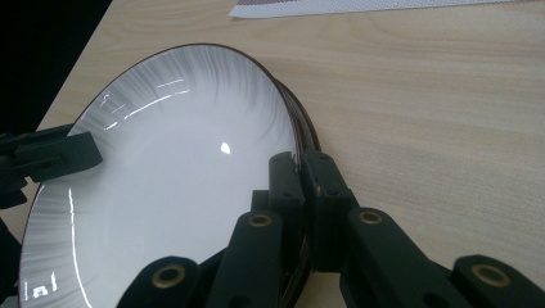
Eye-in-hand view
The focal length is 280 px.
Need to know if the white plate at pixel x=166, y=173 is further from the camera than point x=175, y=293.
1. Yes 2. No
1

